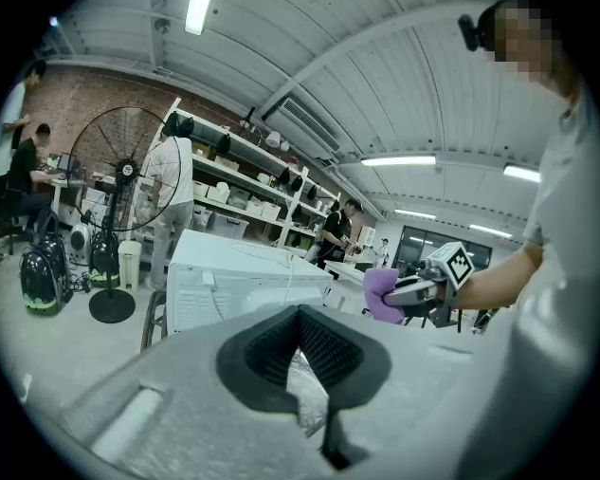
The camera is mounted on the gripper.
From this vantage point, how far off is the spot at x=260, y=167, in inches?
85.5 in

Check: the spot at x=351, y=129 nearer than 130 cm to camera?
No

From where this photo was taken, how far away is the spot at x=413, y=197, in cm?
328.5 cm

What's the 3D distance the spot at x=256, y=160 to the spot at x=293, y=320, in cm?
236.0 cm

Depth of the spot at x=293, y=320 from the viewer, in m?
0.095 m

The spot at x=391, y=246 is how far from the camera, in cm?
465.0 cm

